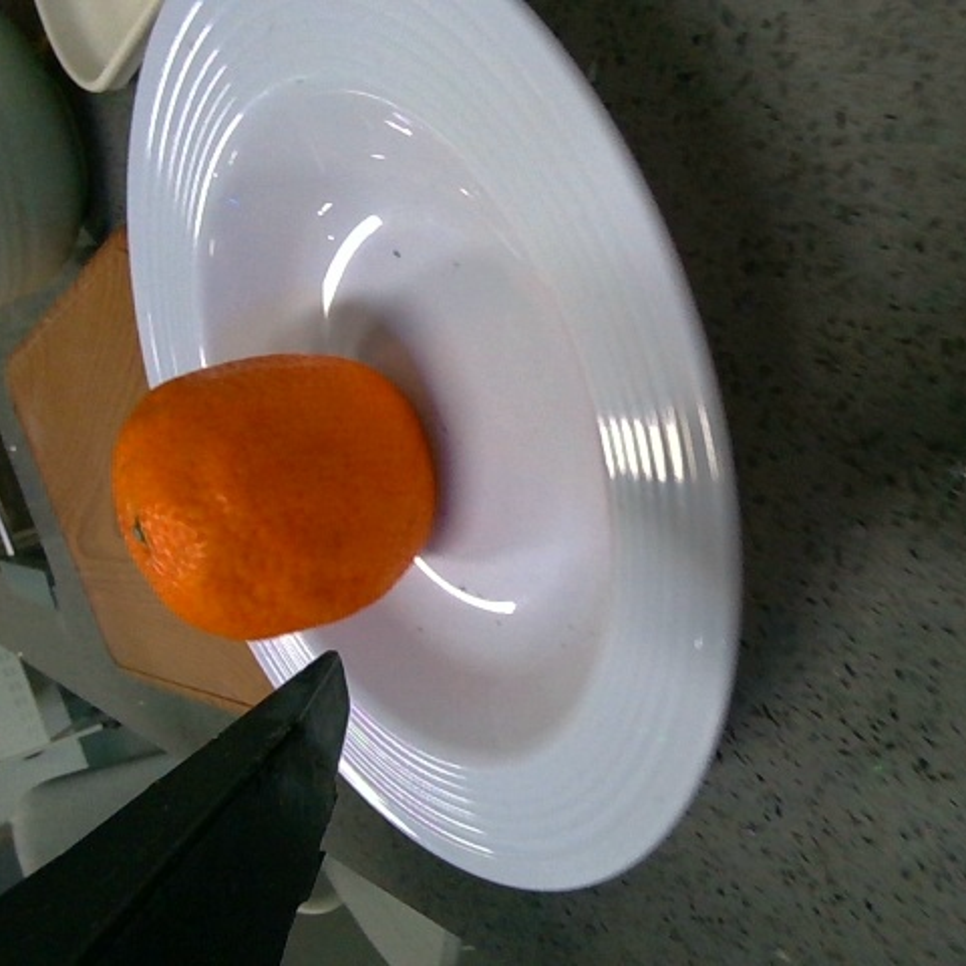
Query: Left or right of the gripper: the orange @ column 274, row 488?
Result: left
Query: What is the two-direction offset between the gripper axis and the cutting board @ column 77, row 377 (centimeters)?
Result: 26.5 centimeters left and 7.7 centimeters down
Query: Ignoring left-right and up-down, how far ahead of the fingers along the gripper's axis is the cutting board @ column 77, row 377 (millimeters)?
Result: around 292 millimeters
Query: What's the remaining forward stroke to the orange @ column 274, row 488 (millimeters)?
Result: around 72 millimeters
